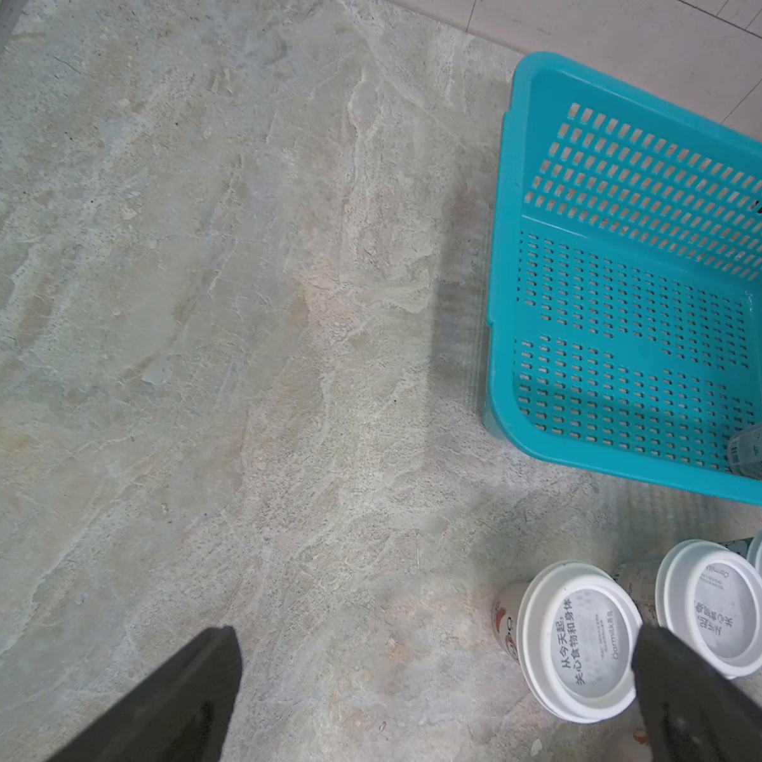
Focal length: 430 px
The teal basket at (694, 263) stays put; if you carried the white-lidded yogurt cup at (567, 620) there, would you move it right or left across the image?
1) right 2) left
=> 1) right
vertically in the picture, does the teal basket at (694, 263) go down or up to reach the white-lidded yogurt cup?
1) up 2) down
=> 2) down
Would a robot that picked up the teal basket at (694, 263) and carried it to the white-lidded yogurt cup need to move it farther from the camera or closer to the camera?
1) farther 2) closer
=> 2) closer
